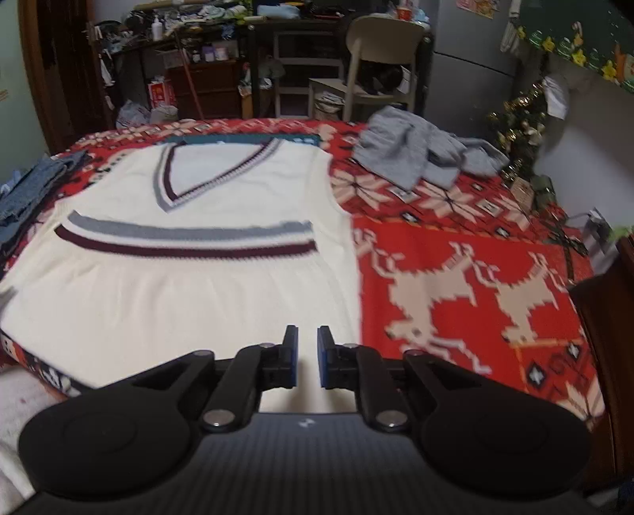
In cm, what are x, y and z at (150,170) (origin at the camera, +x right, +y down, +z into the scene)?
(-23.6, -13.7, 39.0)

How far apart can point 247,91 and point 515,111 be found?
1.515m

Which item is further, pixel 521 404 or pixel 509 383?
pixel 509 383

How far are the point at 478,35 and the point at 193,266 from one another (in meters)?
1.676

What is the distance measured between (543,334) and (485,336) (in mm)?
75

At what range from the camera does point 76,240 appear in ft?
0.909

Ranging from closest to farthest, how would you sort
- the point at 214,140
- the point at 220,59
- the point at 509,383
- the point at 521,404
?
the point at 521,404
the point at 509,383
the point at 214,140
the point at 220,59

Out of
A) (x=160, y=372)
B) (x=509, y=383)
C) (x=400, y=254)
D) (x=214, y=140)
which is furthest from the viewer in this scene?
(x=214, y=140)

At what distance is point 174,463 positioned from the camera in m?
0.040

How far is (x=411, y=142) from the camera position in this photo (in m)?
0.383

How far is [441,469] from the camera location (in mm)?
39

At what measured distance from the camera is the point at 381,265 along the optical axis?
268 millimetres

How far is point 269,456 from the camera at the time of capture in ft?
0.149

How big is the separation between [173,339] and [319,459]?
0.618 ft

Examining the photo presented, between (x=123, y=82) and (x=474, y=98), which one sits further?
(x=123, y=82)

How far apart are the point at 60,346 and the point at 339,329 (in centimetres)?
24.6

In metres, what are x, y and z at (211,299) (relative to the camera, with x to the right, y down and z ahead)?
(-0.076, 0.031, 0.228)

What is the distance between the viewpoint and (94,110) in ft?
5.458

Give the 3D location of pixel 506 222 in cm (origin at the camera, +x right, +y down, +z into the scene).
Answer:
(26.5, -5.0, 32.0)

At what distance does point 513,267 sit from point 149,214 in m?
0.422

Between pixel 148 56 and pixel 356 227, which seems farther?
pixel 148 56

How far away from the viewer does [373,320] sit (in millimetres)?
227

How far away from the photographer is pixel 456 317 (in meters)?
0.226
